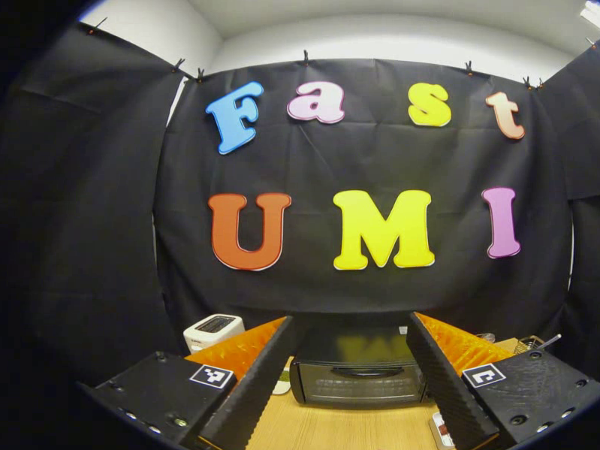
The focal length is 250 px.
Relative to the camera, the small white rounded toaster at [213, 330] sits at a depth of 58.5cm.
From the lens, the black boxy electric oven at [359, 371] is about 35.5cm away.
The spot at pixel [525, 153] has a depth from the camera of 56.1cm.
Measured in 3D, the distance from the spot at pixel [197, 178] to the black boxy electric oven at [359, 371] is 84.4cm.
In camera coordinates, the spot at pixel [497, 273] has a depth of 59.3cm.
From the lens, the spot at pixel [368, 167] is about 74.3cm away.
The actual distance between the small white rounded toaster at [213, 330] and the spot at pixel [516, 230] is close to 104.4cm.
